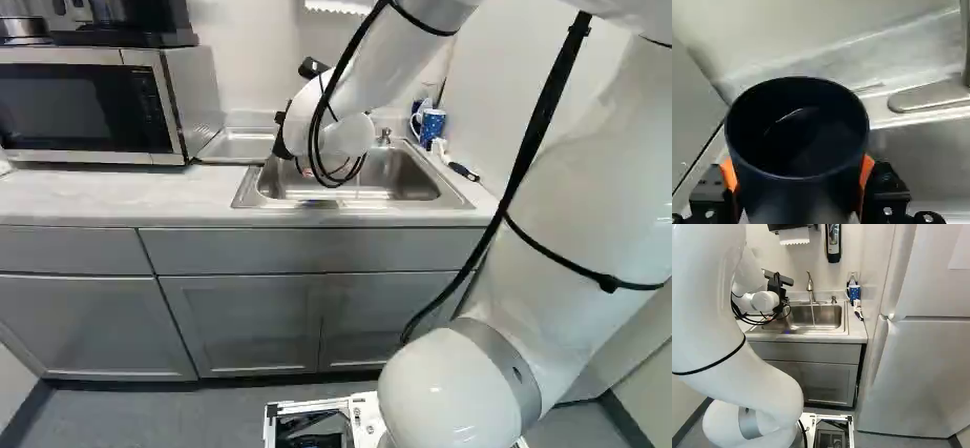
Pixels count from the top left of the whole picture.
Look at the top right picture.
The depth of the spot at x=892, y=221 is 12.3 cm.
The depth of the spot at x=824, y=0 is 41.5 cm.
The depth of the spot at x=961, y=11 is 30.0 cm.
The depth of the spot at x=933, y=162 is 38.9 cm.
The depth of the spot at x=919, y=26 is 39.9 cm.
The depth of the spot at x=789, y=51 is 48.8 cm.
